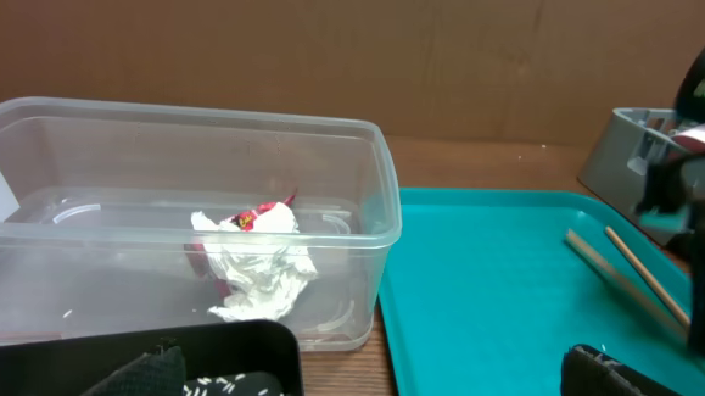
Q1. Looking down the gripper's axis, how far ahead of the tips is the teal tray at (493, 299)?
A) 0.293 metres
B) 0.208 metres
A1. B)

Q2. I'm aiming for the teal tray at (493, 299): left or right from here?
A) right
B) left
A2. A)

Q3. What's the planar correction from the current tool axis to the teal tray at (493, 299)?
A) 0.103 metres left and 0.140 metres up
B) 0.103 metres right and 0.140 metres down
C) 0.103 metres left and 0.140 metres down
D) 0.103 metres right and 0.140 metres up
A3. B)

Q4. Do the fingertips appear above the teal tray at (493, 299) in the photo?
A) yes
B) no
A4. B)

